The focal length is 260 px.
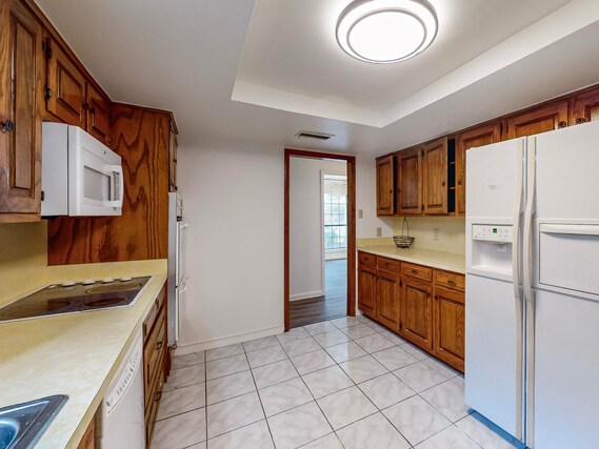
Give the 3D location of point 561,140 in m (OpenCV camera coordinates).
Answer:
(1.28, -0.41, 1.23)

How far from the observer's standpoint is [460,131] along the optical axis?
2357 mm

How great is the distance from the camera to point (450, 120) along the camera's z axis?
2135 mm

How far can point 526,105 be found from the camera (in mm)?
1815

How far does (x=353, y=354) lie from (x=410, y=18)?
2518mm

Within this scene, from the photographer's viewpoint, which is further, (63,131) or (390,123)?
(390,123)

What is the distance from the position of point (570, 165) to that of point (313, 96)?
1627 mm

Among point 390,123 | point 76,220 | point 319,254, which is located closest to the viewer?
point 76,220

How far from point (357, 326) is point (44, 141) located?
3035 mm

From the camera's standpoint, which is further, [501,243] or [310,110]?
[310,110]

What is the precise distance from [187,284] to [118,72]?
1.82 m

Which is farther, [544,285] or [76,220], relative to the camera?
[76,220]

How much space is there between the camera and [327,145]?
294cm

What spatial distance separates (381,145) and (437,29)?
5.40 feet

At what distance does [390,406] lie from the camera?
5.88 ft

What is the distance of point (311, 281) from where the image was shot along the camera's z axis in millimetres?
4304

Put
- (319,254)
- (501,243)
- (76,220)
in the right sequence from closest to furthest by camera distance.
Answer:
(501,243) → (76,220) → (319,254)

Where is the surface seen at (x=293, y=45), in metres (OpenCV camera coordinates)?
(-0.03, -1.01, 1.49)

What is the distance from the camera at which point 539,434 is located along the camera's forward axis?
131 centimetres

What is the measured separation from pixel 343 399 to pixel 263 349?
1.02 meters

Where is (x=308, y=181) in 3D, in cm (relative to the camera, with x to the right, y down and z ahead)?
(17, -70, 428)

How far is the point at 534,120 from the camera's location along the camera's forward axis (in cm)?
181

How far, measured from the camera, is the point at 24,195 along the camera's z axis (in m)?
1.02
